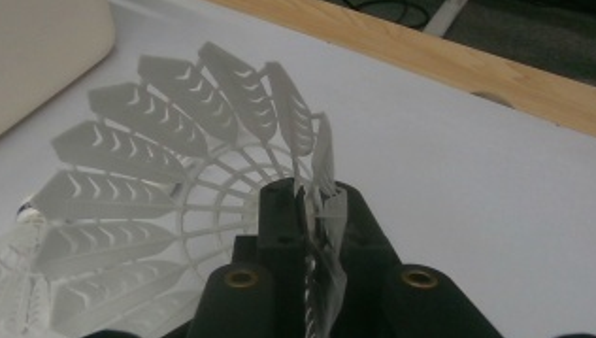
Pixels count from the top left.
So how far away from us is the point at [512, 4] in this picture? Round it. 67 in
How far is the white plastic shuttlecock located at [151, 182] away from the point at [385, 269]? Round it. 4 in
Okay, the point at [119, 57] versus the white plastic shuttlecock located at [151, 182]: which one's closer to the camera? the white plastic shuttlecock located at [151, 182]
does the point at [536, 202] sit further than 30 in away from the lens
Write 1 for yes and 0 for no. 0
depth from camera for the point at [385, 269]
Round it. 3 in
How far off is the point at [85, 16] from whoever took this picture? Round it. 12 in
